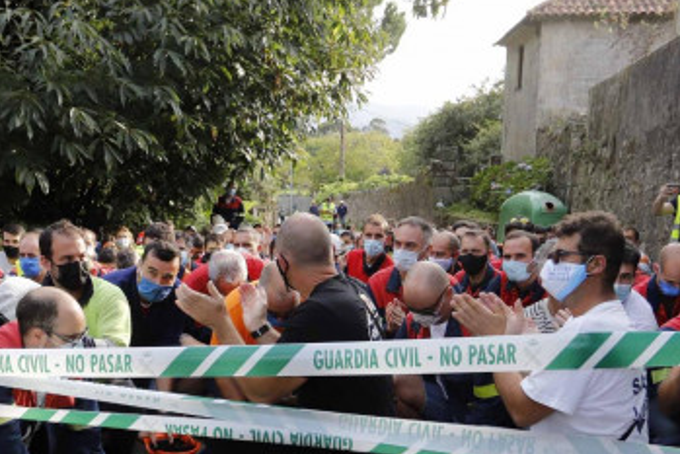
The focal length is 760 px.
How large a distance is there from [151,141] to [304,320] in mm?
6393

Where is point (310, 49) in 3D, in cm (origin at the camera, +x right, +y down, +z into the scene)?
(-46, -261, 1153)

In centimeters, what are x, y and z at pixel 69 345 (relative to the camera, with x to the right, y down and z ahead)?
(-116, 51, 311)

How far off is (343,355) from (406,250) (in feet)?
10.3

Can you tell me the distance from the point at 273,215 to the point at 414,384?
82.2ft

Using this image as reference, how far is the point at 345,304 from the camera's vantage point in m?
3.01

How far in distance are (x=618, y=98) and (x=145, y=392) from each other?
12.6m

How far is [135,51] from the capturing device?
9273mm

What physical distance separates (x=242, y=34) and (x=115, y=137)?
2394mm

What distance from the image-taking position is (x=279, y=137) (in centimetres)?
1228

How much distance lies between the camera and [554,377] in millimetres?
2654

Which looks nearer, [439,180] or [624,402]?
[624,402]

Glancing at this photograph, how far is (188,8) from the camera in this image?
361 inches

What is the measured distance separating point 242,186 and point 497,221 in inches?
298

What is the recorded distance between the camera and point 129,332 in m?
4.11

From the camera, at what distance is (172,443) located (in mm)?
4249

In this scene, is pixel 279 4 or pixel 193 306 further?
pixel 279 4

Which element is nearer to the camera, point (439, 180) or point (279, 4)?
point (279, 4)

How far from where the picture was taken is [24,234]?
6540 millimetres

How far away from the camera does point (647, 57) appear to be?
503 inches

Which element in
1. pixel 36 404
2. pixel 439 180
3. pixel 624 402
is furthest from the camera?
pixel 439 180

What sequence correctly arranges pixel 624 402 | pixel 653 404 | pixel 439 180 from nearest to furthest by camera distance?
1. pixel 624 402
2. pixel 653 404
3. pixel 439 180

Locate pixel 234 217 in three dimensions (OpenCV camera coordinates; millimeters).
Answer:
(-1893, -172, 13548)
